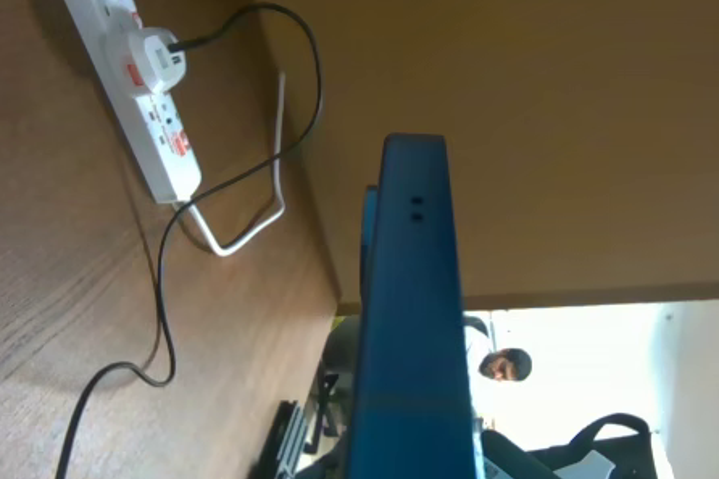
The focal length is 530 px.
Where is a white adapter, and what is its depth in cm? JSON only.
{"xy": [139, 68], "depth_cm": 42.1}
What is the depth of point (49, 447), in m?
0.362
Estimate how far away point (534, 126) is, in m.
0.818
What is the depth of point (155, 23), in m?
0.535
